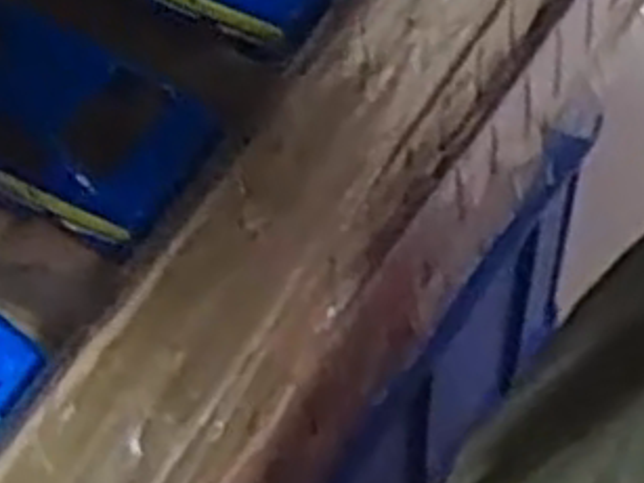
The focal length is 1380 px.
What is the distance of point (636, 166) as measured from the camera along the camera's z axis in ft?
4.159

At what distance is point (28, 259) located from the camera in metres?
0.398

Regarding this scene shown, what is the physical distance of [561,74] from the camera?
0.655m

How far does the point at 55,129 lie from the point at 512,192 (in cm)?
32.8

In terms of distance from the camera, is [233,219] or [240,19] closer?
[233,219]

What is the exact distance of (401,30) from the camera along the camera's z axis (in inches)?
16.56

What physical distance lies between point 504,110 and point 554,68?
0.038 m

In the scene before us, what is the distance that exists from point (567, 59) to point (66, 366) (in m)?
0.393

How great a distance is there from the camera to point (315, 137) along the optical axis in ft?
1.294

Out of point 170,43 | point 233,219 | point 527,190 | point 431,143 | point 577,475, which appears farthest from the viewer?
point 527,190

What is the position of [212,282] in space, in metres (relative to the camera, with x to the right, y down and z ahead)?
(-0.030, 0.011, 0.380)

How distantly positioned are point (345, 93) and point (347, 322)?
0.181 metres

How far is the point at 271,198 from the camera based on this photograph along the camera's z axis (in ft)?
1.264

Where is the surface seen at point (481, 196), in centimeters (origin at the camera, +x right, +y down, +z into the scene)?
(7.3, -2.1, 63.8)

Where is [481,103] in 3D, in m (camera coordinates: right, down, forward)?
(0.068, -0.059, 0.596)

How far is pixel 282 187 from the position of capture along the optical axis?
15.31 inches

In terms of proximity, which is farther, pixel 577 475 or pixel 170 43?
pixel 170 43

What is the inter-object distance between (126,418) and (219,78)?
0.099 metres

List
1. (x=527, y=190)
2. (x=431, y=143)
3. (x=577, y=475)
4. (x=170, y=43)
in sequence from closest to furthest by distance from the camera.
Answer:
(x=577, y=475) < (x=170, y=43) < (x=431, y=143) < (x=527, y=190)

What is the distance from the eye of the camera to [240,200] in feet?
1.200

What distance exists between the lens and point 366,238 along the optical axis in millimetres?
544

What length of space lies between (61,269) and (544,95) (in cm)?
32.2

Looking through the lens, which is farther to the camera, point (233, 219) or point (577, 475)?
point (233, 219)
